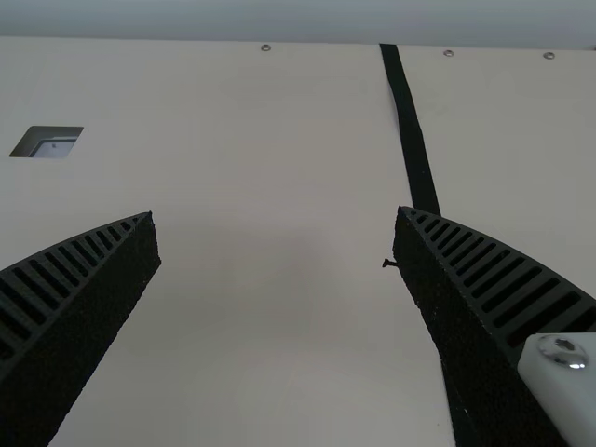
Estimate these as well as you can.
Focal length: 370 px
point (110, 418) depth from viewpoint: 24.1 cm.
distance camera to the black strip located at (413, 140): 40.3 cm.
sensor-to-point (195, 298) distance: 29.2 cm.
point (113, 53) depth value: 50.5 cm.
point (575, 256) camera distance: 31.5 cm.
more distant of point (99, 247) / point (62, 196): Point (62, 196).
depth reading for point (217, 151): 39.1 cm.
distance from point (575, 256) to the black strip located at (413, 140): 18.8 cm.
